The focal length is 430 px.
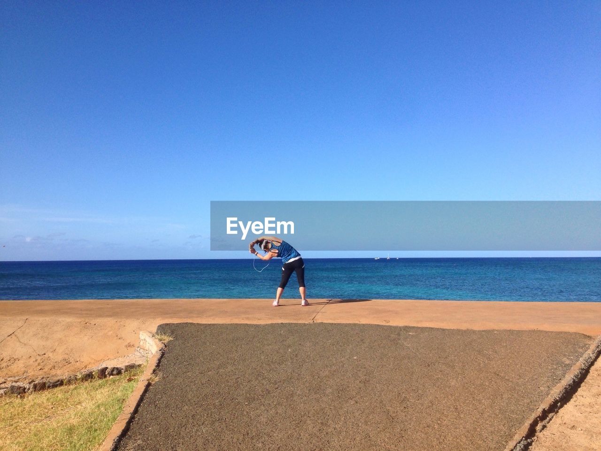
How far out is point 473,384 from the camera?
516 cm

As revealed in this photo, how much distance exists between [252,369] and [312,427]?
1.92 metres

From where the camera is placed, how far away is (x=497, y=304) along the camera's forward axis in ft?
35.7

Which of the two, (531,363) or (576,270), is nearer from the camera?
(531,363)

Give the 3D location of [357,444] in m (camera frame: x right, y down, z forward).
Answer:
(0.52, 1.99, 3.87)

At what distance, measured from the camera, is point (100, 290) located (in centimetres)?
3853

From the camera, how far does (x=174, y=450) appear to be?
394 cm

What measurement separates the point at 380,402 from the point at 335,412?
566mm

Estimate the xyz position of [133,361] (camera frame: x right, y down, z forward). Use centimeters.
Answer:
(-306, 248, 779)

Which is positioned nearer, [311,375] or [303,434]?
[303,434]

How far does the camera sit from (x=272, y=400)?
490 cm

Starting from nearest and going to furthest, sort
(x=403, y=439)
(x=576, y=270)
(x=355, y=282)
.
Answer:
(x=403, y=439) < (x=355, y=282) < (x=576, y=270)

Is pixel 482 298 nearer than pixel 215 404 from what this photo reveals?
No

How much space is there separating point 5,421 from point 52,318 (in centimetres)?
413

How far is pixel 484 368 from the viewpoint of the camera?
225 inches

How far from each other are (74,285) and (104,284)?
2.91 metres

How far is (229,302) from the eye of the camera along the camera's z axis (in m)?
12.1

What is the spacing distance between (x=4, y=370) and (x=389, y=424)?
8.49 metres

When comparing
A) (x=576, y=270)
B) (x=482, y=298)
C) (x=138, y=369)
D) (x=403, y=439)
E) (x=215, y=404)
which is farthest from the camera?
(x=576, y=270)

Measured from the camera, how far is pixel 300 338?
291 inches

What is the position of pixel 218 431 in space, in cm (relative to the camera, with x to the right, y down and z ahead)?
(-82, 205, 424)

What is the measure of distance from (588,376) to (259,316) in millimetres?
6114

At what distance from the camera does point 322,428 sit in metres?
4.19
